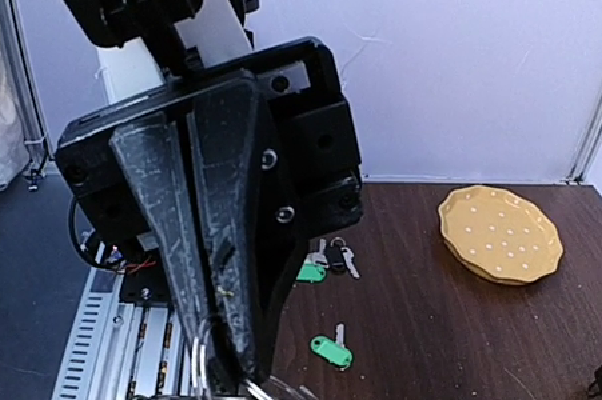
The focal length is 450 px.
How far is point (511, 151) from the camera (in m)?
0.731
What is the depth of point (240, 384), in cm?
9.0
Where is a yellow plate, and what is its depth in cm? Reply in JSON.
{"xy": [498, 232], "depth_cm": 58.8}
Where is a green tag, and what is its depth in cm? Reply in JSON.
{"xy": [338, 355], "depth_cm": 45.7}
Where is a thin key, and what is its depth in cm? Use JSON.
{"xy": [346, 251], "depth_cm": 57.9}
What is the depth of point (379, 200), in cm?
66.2
